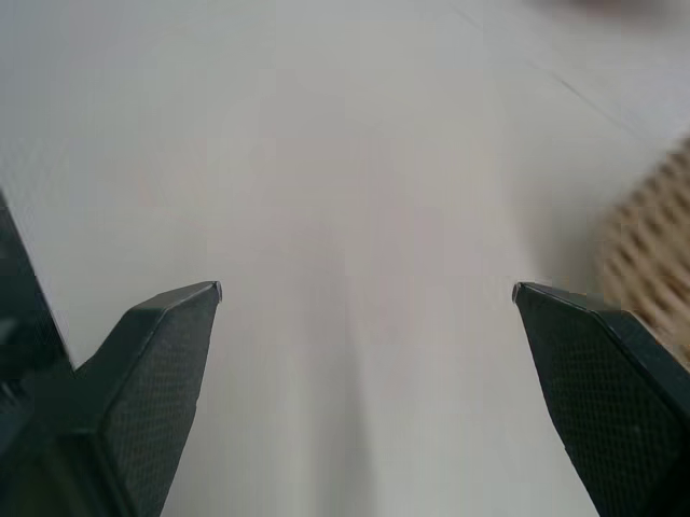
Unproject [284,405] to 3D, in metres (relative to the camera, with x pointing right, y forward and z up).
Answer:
(-0.022, 0.165, -0.058)

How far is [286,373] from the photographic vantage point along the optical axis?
0.172 meters

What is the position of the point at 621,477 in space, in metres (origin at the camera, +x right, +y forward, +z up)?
(0.043, 0.064, -0.034)

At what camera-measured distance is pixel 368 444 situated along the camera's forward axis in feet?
0.539

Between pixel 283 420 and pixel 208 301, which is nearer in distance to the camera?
pixel 208 301

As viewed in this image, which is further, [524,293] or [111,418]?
[524,293]

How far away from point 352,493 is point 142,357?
0.121 metres

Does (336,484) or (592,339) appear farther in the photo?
(336,484)

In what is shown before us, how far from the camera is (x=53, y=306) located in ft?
0.560

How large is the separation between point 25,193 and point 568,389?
234 millimetres

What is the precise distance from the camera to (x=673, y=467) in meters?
0.060

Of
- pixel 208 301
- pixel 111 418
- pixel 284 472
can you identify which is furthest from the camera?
pixel 284 472

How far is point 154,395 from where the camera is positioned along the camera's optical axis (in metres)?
0.066

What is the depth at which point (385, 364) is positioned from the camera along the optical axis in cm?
18.3

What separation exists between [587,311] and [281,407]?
122 mm

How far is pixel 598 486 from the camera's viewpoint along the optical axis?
0.069 m

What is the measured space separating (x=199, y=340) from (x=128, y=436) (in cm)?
3.1

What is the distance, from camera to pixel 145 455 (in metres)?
0.062

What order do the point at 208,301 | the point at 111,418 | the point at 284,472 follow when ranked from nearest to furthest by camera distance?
the point at 111,418
the point at 208,301
the point at 284,472

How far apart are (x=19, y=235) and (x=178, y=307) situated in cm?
16.0

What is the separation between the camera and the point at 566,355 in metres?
0.079

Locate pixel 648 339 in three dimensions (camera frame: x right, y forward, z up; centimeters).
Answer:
(4.8, 6.5, -1.3)
